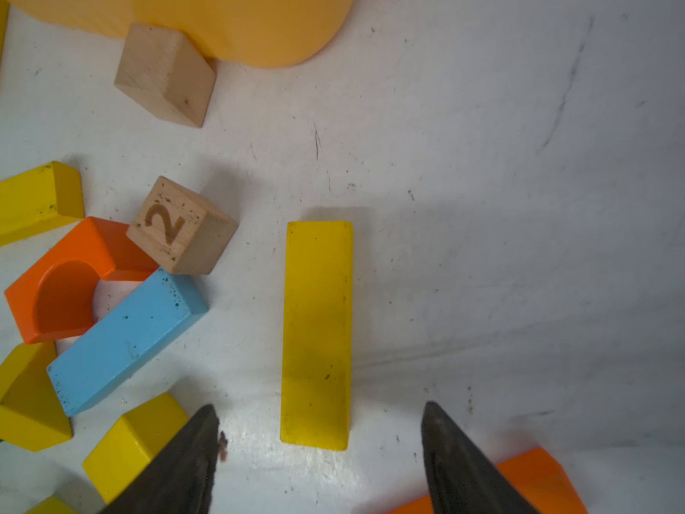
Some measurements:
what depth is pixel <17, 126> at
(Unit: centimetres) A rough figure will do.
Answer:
Roughly 17 cm from the viewpoint.
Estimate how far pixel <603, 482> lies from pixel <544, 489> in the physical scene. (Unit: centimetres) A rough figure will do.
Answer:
My estimate is 3 cm.
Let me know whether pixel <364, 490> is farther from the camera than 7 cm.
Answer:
yes
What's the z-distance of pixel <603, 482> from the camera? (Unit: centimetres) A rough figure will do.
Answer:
About 12 cm.
